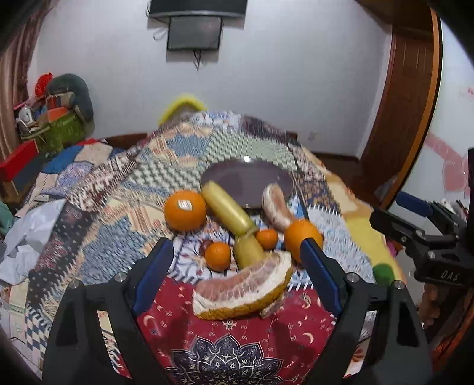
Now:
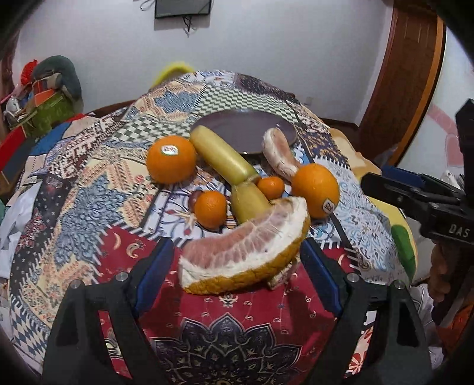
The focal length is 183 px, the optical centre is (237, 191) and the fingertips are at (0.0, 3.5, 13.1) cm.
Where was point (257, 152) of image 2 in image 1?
[258, 206]
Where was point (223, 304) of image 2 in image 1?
[226, 327]
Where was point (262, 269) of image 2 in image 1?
[255, 303]
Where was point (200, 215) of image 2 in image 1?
[209, 260]
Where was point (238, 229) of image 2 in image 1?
[239, 273]
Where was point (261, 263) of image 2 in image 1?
[254, 299]
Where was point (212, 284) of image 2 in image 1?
[218, 312]
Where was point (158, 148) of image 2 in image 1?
[175, 201]
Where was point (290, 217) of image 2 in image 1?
[277, 268]
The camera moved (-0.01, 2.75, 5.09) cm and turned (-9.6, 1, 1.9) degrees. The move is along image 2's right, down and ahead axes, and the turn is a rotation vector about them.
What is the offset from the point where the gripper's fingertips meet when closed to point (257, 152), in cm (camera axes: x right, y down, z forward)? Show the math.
Same point in image 1: (258, 206)
Lens distortion: small
With the camera's turn undone = (258, 206) rotated by (9.6, -1, -1.9) degrees = (255, 175)
Shift in y = 175 - 152 = 23 px
Pixels from centre = 175 - 191 = -16 px
Depth = (focal length * move down - pixels from centre * move ahead) / shift = (183 * 2.75 - (-16) * 5.09) / 23 = (503.25 - (-81.44)) / 23 = 584.69 / 23 = 25.4 cm
Right of the camera ~ 2.9 cm
Down from the camera ~ -5.5 cm
From the fingertips = (right, down, depth) - fingertips = (2.9, -5.5, 25.4) - (0.0, 3.5, 13.1) = (2.9, -9.0, 12.3) cm
Between the fingers? no
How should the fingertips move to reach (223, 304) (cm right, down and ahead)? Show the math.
Same point in image 1: (226, 327)
Lens distortion: too large to triangulate
Depth ~ 12.1 cm
Right of the camera ~ -1.1 cm
Down from the camera ~ 8.7 cm
From the fingertips = (right, down, depth) - fingertips = (-1.1, 8.7, 12.1) - (0.0, 3.5, 13.1) = (-1.1, 5.2, -1.0) cm
Between the fingers? no
